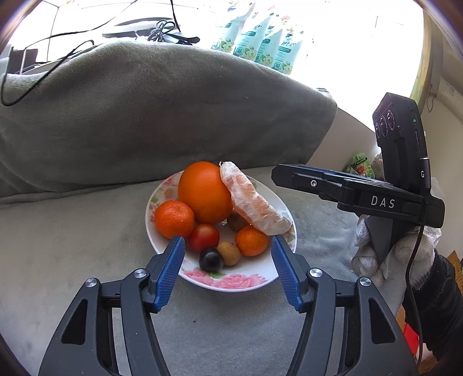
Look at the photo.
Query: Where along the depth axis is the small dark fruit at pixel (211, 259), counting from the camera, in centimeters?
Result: roughly 15.6 centimeters
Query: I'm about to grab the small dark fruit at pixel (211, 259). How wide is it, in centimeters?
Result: roughly 2.3 centimeters
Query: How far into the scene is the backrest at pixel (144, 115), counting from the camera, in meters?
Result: roughly 0.175 meters
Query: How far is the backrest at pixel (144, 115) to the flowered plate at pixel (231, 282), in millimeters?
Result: roughly 199 millimeters
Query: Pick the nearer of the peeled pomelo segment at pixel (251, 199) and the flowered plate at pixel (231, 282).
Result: the flowered plate
